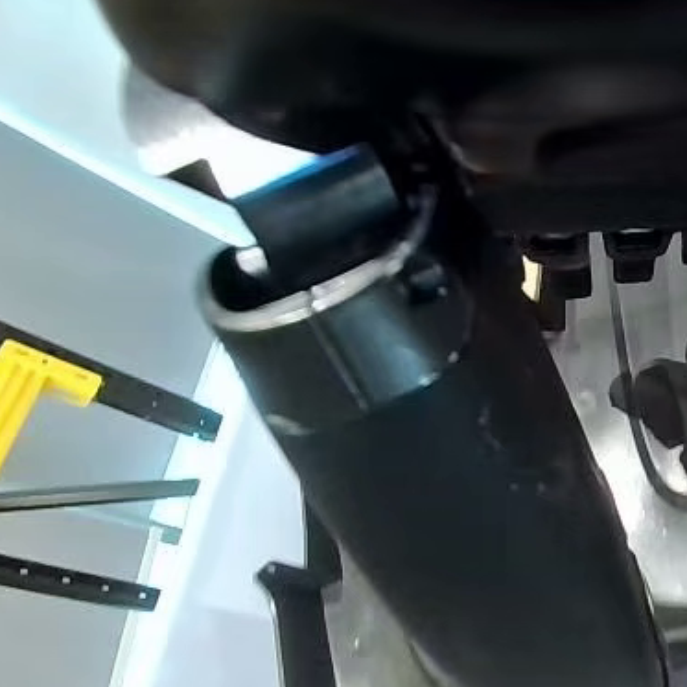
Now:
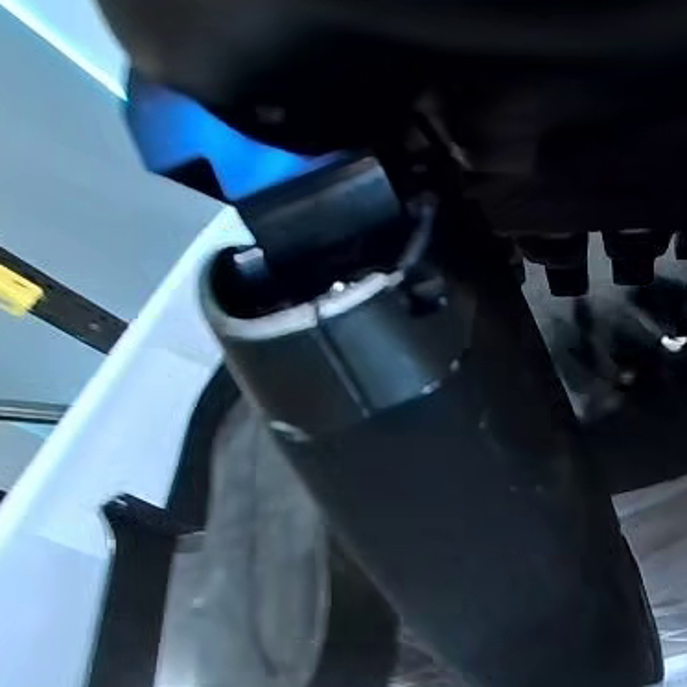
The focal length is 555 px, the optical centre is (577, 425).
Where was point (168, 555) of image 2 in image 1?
[320, 607]
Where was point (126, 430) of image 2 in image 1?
[251, 506]
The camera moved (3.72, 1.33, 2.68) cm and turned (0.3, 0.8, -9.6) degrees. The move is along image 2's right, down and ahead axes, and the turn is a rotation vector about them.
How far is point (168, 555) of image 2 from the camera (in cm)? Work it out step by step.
Match in image 1: (320, 607)
Lens distortion: small
Without the rotation = (320, 607) rotated by (-0.3, -0.8, 9.6) degrees = (283, 565)
Disparity in x = 283 - 168 = 115 px
Pixels from centre = 283 - 577 = -294 px
Depth = (focal length · move right - pixels from centre · move ahead) / disparity = (555 · 3.72 - (-294) · 2.68) / 115 = (2064.6 - (-787.92)) / 115 = 2852.52 / 115 = 24.8 cm
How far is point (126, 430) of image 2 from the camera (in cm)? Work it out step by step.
Match in image 1: (251, 506)
Lens distortion: small
Without the rotation = (251, 506) rotated by (-0.3, -0.8, 9.6) degrees = (231, 453)
Disparity in x = 231 - 126 = 105 px
Pixels from centre = 231 - 577 = -346 px
Depth = (focal length · move right - pixels from centre · move ahead) / disparity = (555 · 3.72 - (-346) · 2.68) / 105 = (2064.6 - (-927.28)) / 105 = 2991.88 / 105 = 28.5 cm
